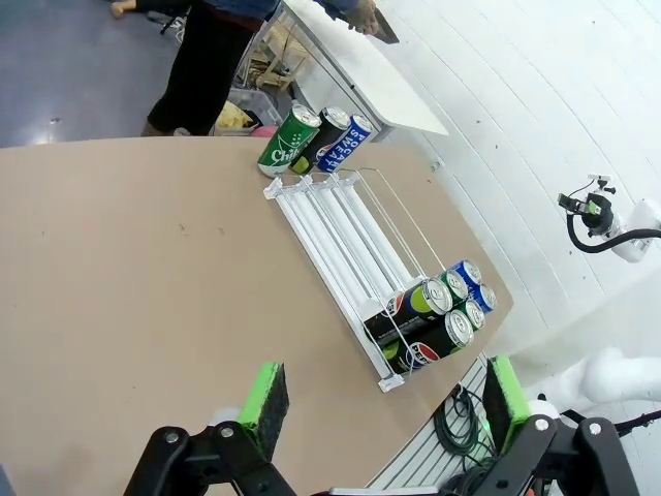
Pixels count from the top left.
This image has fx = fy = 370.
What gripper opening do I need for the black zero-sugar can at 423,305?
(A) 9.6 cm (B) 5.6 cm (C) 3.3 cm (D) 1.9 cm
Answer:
(B)
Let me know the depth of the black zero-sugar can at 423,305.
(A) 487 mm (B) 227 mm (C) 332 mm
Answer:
(A)
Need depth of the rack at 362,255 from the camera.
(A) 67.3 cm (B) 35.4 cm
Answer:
(A)
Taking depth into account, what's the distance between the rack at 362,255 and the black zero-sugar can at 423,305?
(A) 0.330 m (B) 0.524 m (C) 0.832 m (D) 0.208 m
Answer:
(D)
